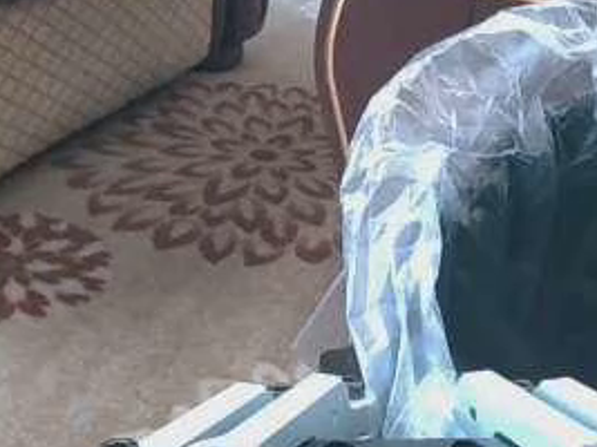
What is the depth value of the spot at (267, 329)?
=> 95.0 centimeters
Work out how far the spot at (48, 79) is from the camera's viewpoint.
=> 110.3 centimeters
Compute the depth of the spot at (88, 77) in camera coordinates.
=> 119.2 centimeters
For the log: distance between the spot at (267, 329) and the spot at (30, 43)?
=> 44.2 centimeters
